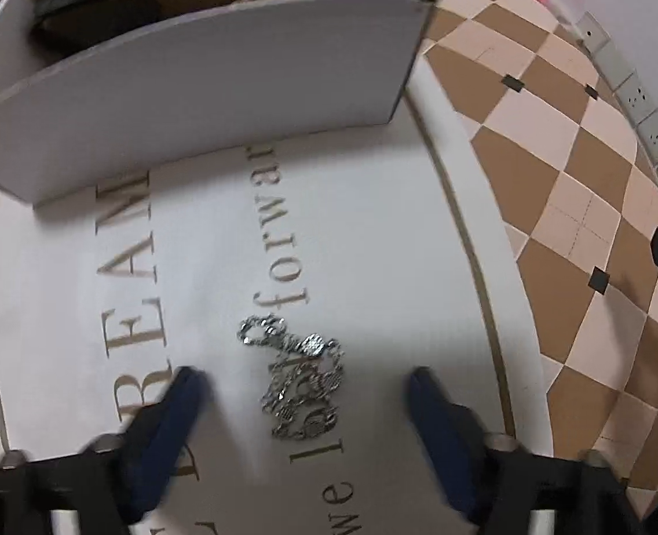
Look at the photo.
> Which is closer: the checked cloth @ [560, 115], the white cardboard box @ [196, 86]?
1: the white cardboard box
2: the checked cloth
1
> The spot at pixel [460, 335] is how far from the camera?
1: 0.234 metres
2: 0.132 metres
2
> Please report the distance between the lens and the spot at pixel [311, 453].
1: 0.117 metres
2: 0.058 metres
3: 0.028 metres
1
> How far is it from the spot at pixel [423, 272] over to the white cardboard box @ [196, 86]?
1: 0.049 metres
2: 0.107 metres
3: 0.235 metres
2
> Please compute the straight-line distance between the spot at pixel [311, 453] and the checked cloth @ [560, 115].
1: 0.225 metres
2: 0.153 metres
1
> Tell me the distance from the viewpoint to the spot at pixel [183, 519].
1: 0.228 metres
2: 0.496 metres
3: 0.048 metres
4: 0.105 metres
4
> For the log: distance between the spot at pixel [404, 433] and the spot at pixel [344, 281]?
1: 0.062 metres
2: 0.090 metres
3: 0.043 metres
4: 0.130 metres
1
